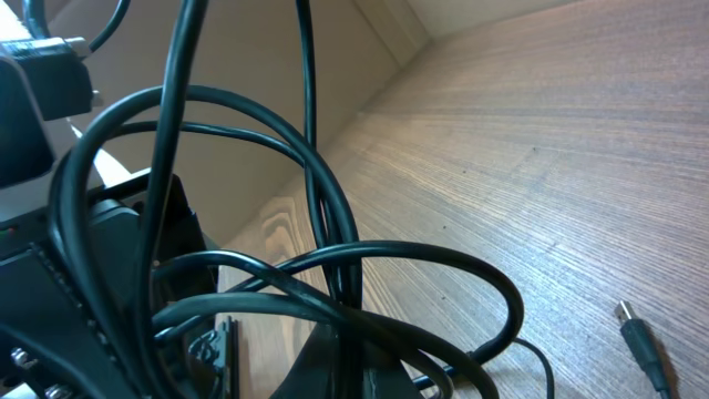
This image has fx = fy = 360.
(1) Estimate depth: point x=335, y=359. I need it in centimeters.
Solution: 7.1 centimeters
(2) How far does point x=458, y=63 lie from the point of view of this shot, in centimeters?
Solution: 69.6 centimeters
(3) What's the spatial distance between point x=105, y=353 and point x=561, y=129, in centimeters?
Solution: 41.7 centimeters
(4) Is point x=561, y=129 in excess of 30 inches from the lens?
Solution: no
